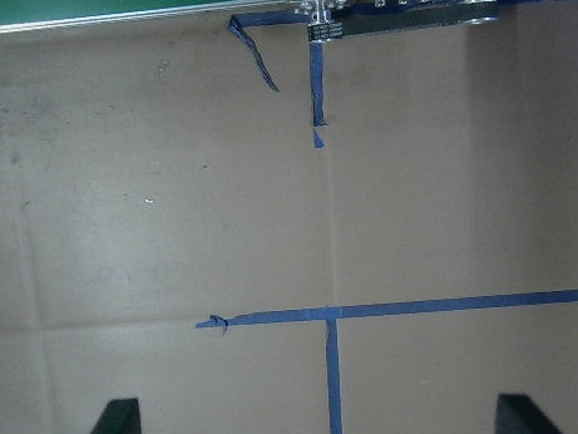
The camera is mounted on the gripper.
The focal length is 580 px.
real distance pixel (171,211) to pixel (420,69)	227 millimetres
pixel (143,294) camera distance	486 millimetres
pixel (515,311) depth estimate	495 millimetres
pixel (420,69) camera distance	452 millimetres
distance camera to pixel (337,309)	491 millimetres
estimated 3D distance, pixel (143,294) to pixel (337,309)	163 millimetres
